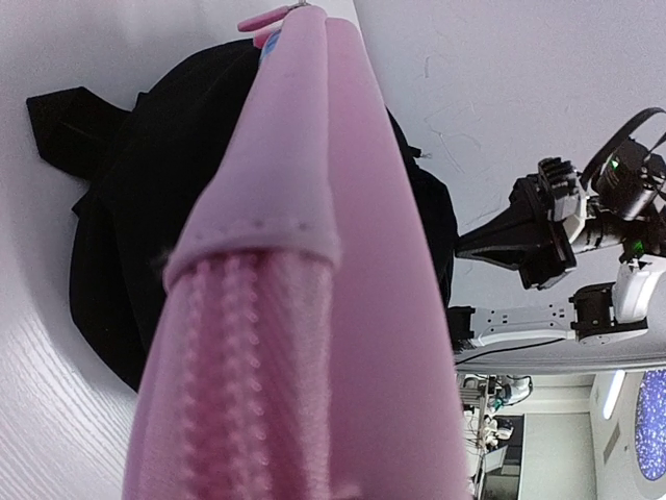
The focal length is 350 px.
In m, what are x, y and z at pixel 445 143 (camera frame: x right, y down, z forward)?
(0.253, -0.209, 0.690)

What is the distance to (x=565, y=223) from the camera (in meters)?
0.253

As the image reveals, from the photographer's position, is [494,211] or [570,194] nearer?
[570,194]

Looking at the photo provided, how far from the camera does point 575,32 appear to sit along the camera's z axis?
0.476 metres

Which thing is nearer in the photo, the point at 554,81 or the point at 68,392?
the point at 68,392

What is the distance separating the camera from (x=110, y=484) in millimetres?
169

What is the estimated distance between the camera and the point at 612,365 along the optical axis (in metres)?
0.669

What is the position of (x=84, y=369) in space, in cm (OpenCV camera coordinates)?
(-14.6, 7.7, 17.3)

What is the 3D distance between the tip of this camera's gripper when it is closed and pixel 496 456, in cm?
295.8

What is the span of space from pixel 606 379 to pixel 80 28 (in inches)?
234.57

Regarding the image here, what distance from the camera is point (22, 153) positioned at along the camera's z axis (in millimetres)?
144

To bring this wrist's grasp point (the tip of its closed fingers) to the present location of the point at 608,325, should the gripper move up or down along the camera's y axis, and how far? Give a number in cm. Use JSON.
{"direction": "down", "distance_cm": 7.9}

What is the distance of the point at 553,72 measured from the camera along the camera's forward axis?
1.746ft

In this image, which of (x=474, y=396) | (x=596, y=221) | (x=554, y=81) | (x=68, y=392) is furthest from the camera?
(x=474, y=396)

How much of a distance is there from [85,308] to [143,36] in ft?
0.652

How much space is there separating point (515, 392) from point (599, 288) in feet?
5.817

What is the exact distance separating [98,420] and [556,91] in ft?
2.660

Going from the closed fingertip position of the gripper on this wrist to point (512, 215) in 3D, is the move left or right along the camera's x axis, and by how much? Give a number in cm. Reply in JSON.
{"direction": "right", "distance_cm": 16.6}

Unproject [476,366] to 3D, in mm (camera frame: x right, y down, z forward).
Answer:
(411, 332, 861)

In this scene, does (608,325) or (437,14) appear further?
(437,14)

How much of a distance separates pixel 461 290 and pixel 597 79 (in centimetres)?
56.9

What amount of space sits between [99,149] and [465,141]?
0.666 m

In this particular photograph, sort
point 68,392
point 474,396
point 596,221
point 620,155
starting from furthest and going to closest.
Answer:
point 474,396
point 596,221
point 620,155
point 68,392

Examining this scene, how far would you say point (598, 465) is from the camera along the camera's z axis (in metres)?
3.249

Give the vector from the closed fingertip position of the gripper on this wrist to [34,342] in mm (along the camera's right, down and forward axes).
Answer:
(-162, 3, 53)

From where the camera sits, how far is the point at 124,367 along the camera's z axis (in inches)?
7.11

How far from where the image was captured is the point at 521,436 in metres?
4.539
